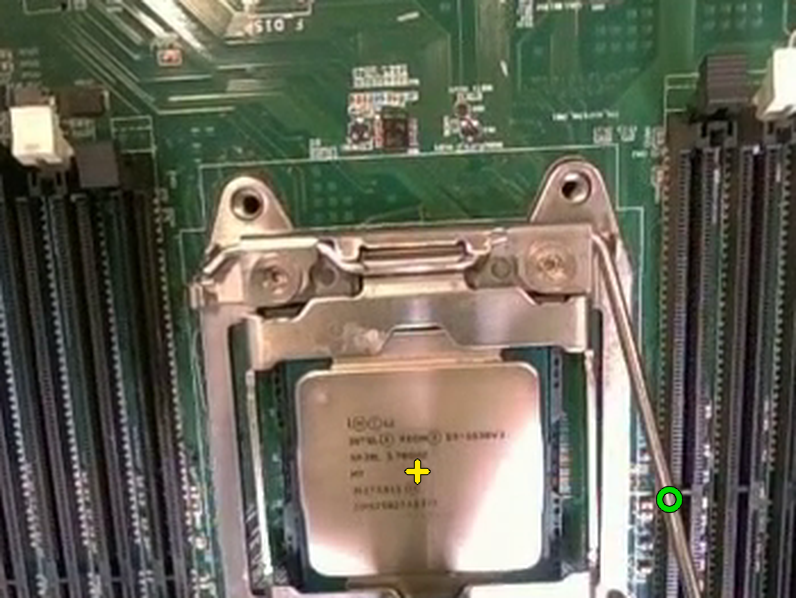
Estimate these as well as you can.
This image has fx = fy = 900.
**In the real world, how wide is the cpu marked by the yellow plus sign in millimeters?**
44 mm

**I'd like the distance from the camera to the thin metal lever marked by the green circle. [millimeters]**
163 mm

